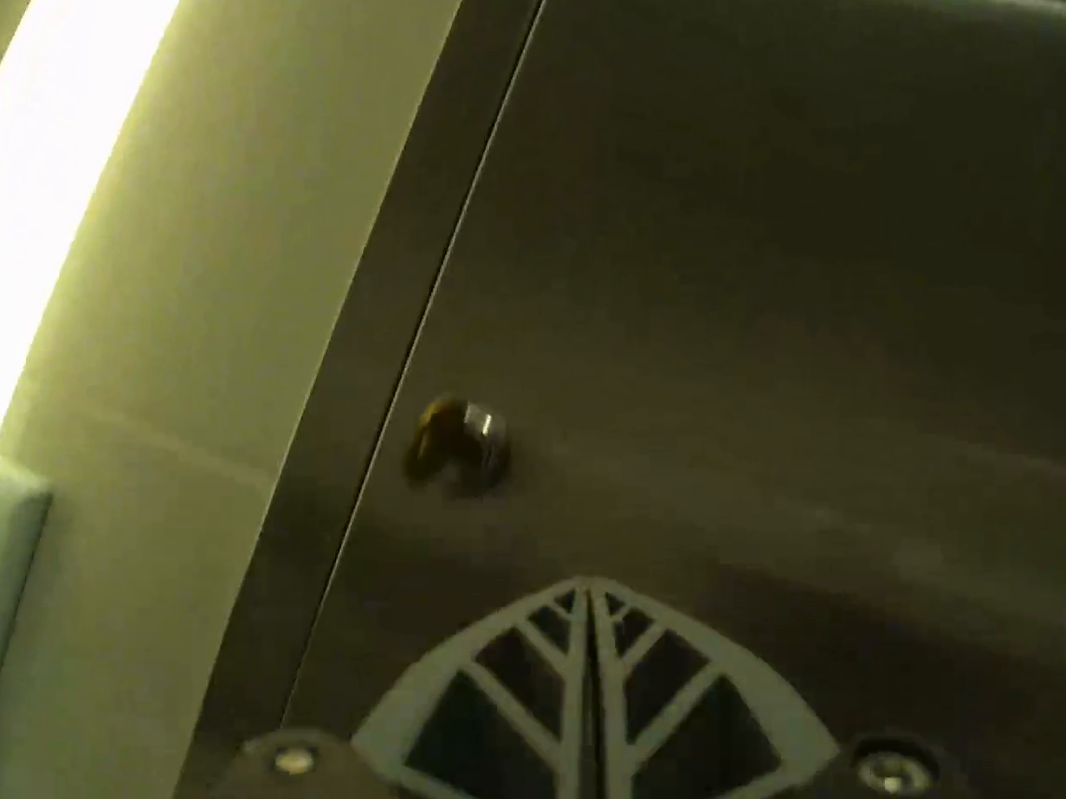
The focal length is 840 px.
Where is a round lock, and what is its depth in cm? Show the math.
Position in the image: (485, 432)
Endpoints: (413, 436), (509, 457)
Size in the image = √((509 - 413)² + (457 - 436)²) = 98 px
True size ≈ 2.4 cm
Distance = focal length × true size / size in the image = 840 × 2.4 / 98 = 20.6 cm
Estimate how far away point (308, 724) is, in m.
0.207
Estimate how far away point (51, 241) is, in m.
0.273
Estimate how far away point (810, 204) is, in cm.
19.9
